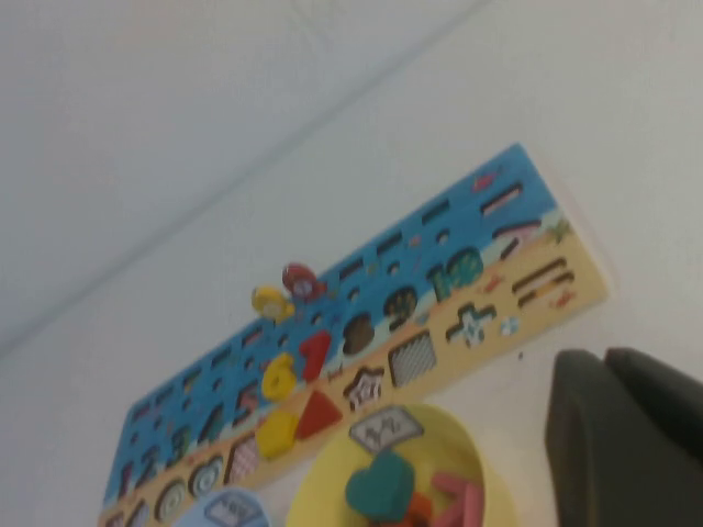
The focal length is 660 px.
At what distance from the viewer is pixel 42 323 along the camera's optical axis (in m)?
1.034

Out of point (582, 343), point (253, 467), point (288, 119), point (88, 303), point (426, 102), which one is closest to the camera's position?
point (582, 343)

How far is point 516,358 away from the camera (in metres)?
0.373

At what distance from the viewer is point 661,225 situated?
1.187 feet

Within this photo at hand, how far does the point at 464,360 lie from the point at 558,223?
0.105 metres

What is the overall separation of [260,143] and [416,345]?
1.537ft

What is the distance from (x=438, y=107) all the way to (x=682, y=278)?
0.353 m

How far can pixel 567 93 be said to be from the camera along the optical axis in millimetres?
504

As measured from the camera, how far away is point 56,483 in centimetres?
69.6

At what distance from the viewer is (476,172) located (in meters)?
0.517

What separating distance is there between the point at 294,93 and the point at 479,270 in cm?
42.6

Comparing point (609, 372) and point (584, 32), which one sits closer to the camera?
point (609, 372)

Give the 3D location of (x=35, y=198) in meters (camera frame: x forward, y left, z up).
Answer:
(0.861, 0.395, 0.094)

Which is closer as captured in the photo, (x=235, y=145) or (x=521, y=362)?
(x=521, y=362)

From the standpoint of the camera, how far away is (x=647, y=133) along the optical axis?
0.416 metres

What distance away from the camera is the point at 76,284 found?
97.4 centimetres

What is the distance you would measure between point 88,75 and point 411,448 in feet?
1.963

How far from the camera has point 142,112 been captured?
2.579 ft

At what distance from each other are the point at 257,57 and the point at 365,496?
21.83 inches

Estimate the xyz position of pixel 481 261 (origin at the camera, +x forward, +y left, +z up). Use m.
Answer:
(0.441, -0.092, 0.006)

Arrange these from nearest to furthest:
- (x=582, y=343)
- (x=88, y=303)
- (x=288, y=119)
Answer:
(x=582, y=343) < (x=288, y=119) < (x=88, y=303)

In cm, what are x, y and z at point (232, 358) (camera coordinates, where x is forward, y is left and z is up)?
(59.8, 9.9, -7.9)

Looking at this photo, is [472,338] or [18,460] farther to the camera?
[18,460]
